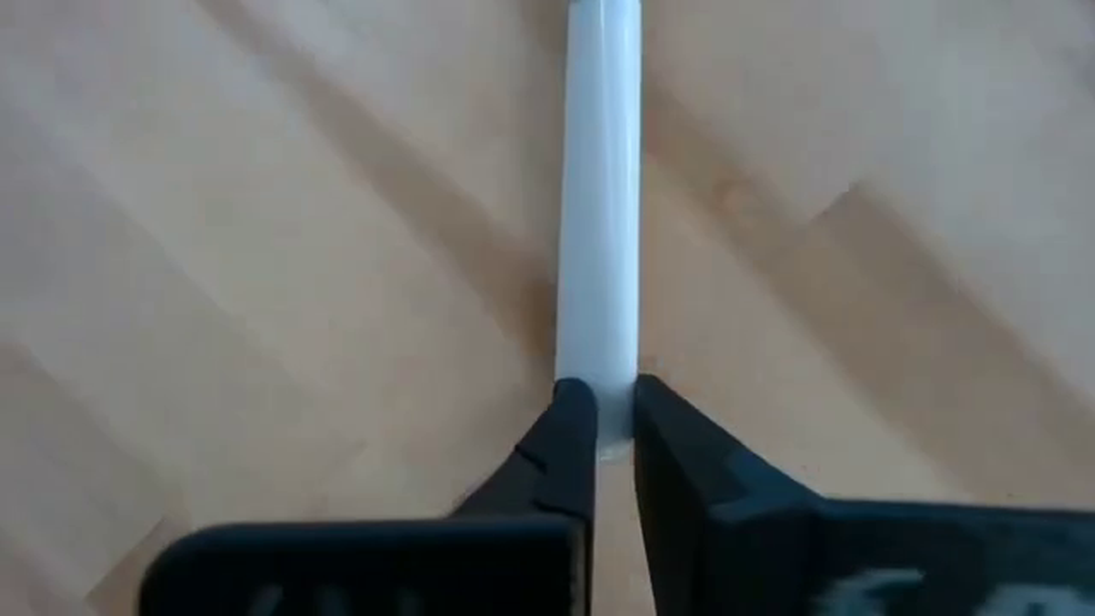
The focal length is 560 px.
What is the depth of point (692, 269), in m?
0.101
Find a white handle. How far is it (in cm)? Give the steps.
Pixel: (599, 233)
Opposite edges: (561, 227), (638, 228)
Span in pixels = √((638 - 561)² + (228 - 227)²) = 77 px
Real span ≈ 1.3 cm
Distance from the camera = focal length × real span / span in pixels = 560 × 1.3 / 77 = 9.5 cm
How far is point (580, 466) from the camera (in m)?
0.069
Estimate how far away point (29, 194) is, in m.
0.109
